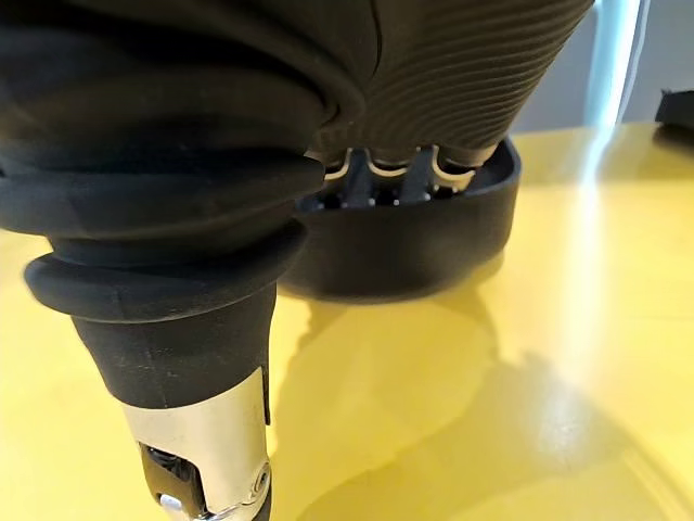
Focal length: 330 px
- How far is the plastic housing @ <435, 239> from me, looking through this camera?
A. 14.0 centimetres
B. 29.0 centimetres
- A. 14.0 centimetres
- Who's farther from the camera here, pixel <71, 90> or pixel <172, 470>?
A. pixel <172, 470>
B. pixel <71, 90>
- A. pixel <172, 470>
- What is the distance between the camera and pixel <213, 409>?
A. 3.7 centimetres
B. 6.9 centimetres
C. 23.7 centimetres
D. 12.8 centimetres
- B. 6.9 centimetres
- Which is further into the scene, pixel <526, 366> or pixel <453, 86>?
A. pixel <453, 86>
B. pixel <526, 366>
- B. pixel <526, 366>
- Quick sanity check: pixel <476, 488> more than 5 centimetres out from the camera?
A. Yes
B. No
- A. Yes
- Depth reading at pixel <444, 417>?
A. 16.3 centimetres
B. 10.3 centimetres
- B. 10.3 centimetres
